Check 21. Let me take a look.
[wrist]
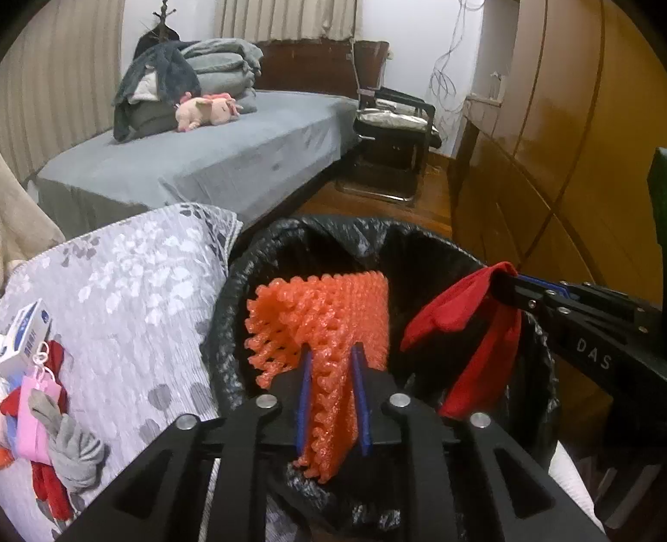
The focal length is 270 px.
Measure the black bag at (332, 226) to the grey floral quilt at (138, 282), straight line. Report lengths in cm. approximately 23.1 centimeters
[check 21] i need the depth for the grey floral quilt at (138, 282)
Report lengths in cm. approximately 23.7 centimeters
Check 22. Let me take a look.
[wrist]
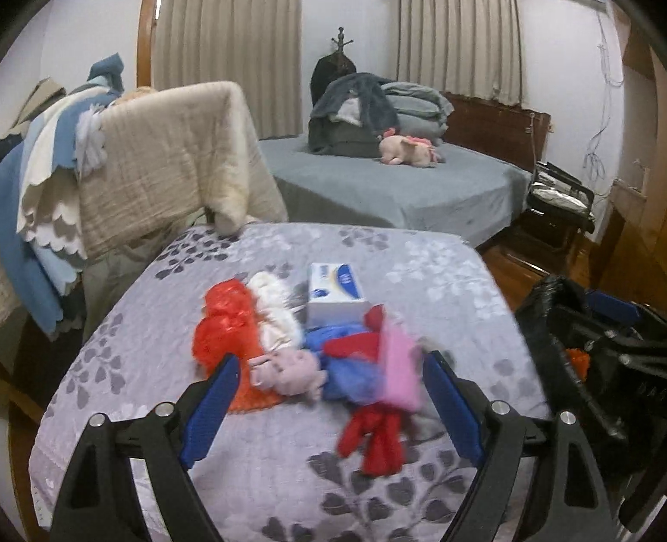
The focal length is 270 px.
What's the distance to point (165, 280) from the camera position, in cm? approximately 34.7 centimeters
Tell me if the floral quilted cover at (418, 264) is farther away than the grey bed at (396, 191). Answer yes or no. no
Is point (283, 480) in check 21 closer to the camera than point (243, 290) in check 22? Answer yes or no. yes
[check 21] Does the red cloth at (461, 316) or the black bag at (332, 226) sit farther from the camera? the black bag
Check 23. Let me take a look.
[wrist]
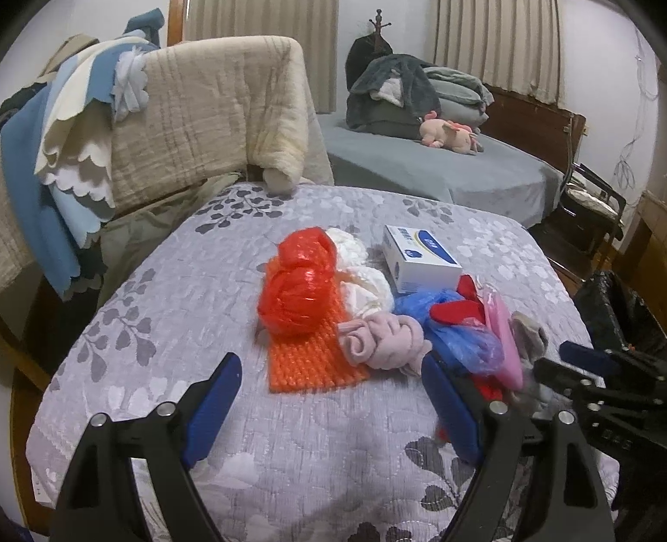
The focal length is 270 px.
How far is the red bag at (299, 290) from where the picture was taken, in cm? approximately 18.0 centimeters
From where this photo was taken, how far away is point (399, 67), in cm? approximately 109.3 centimeters
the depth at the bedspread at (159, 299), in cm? approximately 23.0 centimeters
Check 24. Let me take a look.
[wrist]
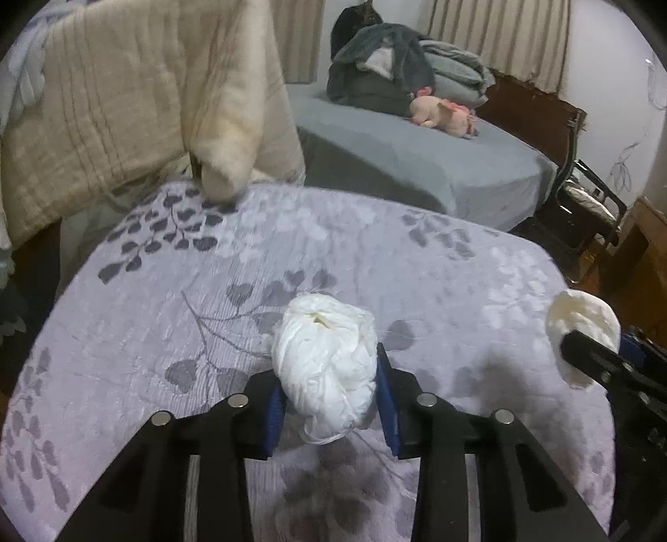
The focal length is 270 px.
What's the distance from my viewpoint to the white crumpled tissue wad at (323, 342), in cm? approximately 9.3 centimeters
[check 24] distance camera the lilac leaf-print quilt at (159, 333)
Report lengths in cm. approximately 15.5 centimeters
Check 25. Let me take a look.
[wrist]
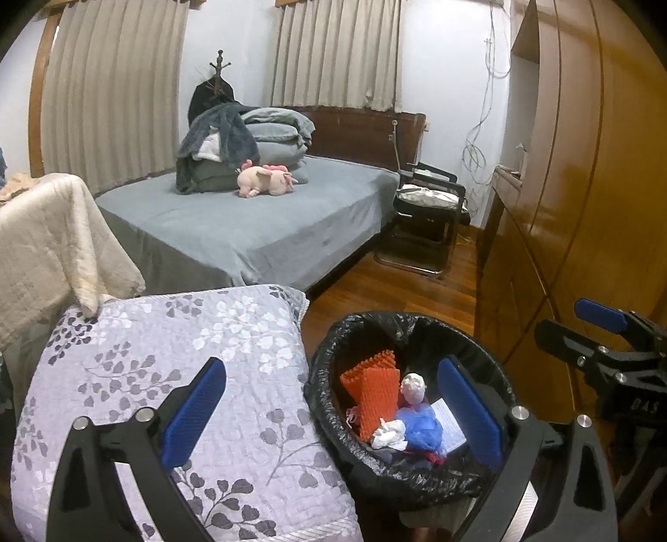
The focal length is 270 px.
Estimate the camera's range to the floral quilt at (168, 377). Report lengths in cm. approximately 33.2 centimeters
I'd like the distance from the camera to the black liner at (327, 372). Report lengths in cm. approximately 34.5 centimeters
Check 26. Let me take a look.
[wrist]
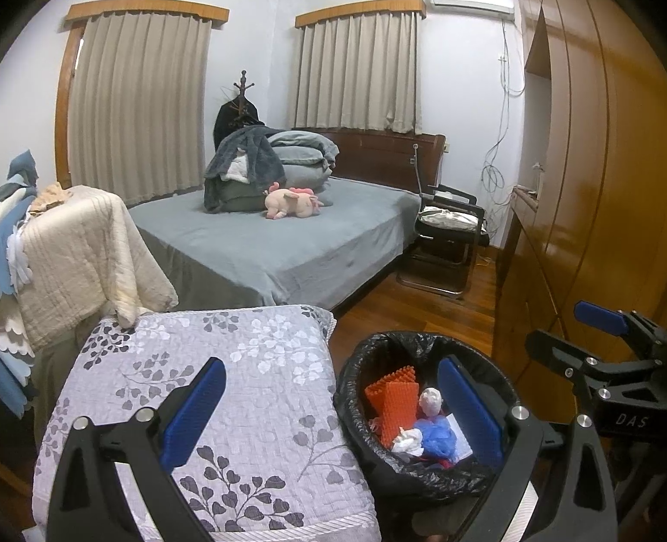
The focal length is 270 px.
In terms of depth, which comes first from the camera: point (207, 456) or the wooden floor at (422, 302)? point (207, 456)
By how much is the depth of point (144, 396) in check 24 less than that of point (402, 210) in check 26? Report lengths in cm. 164.3 centimeters
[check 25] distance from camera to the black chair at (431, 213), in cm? approximately 146.0 centimeters
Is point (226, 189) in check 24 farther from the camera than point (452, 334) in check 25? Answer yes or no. no
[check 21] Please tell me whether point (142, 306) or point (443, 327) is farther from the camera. point (142, 306)
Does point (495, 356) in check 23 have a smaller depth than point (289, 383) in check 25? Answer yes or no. yes
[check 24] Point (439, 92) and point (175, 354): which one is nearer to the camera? point (175, 354)
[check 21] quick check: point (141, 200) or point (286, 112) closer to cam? point (141, 200)
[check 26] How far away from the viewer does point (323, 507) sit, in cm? approximately 22.9 centimeters
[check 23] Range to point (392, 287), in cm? approximately 26.1 centimeters
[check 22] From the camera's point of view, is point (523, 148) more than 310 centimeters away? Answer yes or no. no
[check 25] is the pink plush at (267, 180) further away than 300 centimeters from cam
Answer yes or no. no
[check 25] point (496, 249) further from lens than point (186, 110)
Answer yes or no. no
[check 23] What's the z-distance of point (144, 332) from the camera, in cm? approximately 19.6 centimeters
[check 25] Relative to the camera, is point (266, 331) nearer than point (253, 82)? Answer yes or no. yes
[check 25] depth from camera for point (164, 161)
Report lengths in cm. approximately 213.4 centimeters
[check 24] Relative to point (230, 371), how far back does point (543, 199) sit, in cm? approximately 123.1 centimeters
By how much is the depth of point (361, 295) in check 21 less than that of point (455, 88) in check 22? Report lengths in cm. 175.2 centimeters
